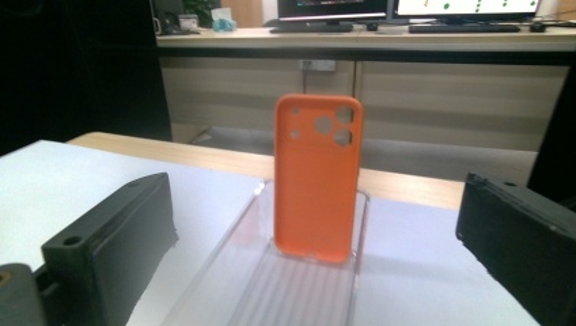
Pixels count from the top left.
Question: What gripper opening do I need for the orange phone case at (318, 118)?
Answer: The orange phone case at (318, 118) has a width of 7.4cm.

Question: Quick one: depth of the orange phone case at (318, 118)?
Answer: Seen from the camera, the orange phone case at (318, 118) lies at a depth of 25.3cm.

